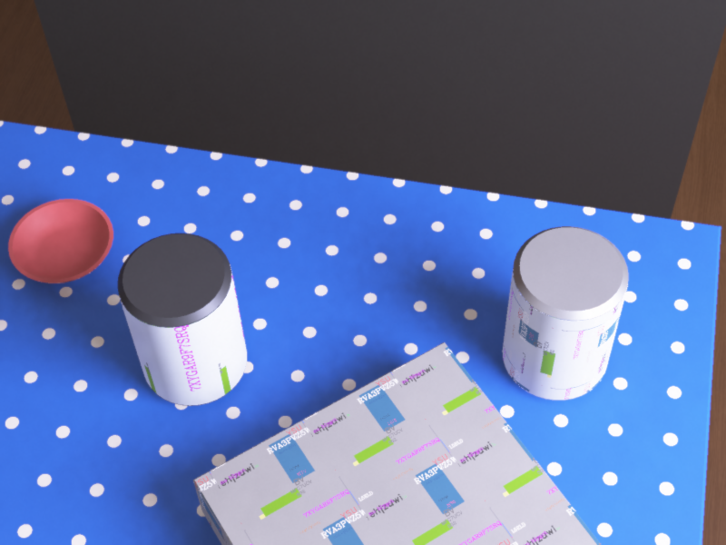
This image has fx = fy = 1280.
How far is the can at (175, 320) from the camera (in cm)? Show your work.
Actual span ≈ 7.2 cm
Edges: (129, 330), (238, 308)
Span in pixels = √((238 − 129)² + (330 − 308)²) = 111 px
Distance = focal length × actual span ÷ span in pixels = 1280 × 7.2 ÷ 111 = 83.0 cm
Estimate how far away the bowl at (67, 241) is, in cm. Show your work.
Actual span ≈ 7.7 cm
Edges: (9, 241), (112, 241)
Span in pixels = 112 − 9 = 103 px
Distance = focal length × actual span ÷ span in pixels = 1280 × 7.7 ÷ 103 = 95.7 cm
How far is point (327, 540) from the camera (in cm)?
78.2
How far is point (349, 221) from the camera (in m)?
0.984
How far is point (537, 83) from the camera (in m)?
1.359
